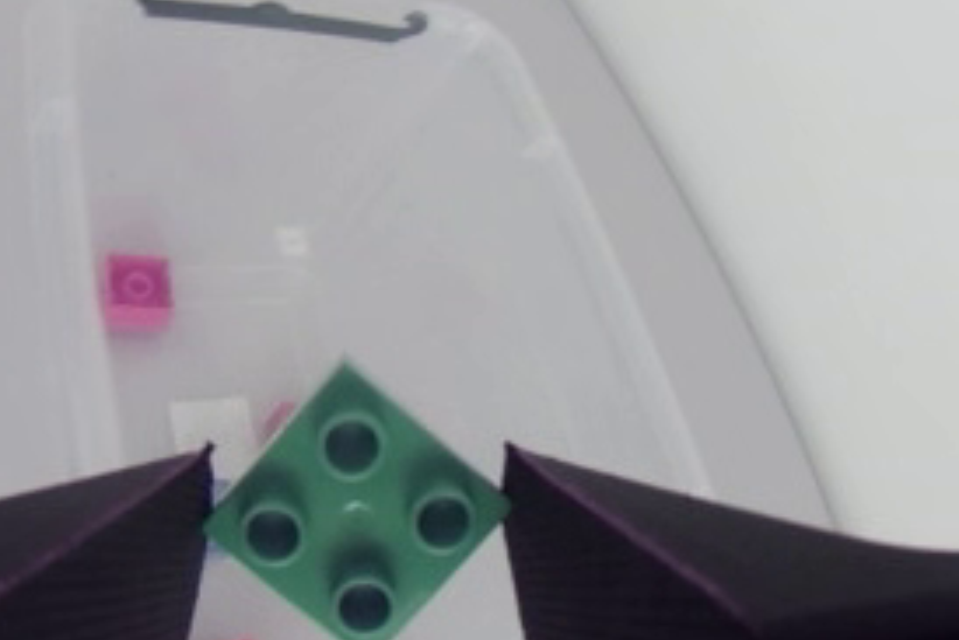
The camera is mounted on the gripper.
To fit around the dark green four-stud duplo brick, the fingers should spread 35 mm.
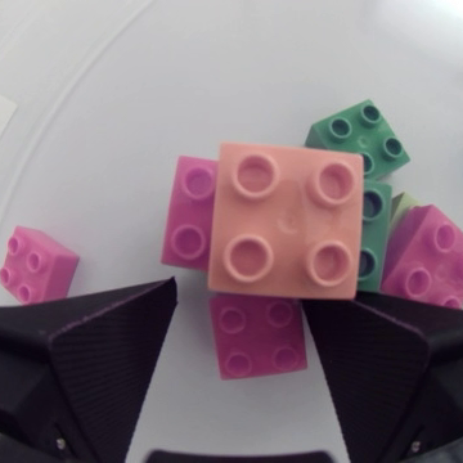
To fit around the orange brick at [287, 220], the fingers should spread 31 mm.
